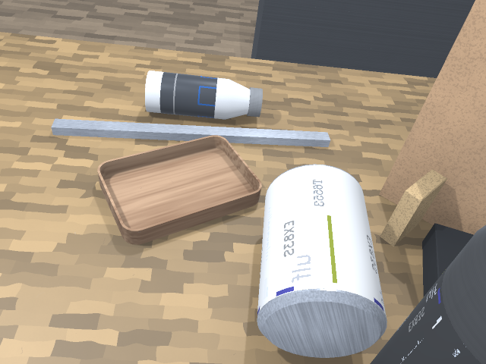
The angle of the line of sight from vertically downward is 47 degrees.
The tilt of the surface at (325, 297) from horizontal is 48 degrees.
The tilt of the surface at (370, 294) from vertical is 57 degrees.
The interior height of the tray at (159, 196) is 1.4 cm.
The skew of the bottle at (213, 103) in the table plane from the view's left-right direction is 0 degrees.
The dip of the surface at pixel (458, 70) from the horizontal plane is 90 degrees.
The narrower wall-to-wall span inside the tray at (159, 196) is 8.0 cm.
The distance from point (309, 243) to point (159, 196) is 15.5 cm.
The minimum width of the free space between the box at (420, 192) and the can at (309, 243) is 2.9 cm.
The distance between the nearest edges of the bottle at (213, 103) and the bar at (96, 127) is 1.4 cm.
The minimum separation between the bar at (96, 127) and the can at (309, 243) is 10.7 cm.
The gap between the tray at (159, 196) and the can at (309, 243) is 2.3 cm.
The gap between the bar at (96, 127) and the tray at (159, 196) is 1.0 cm.
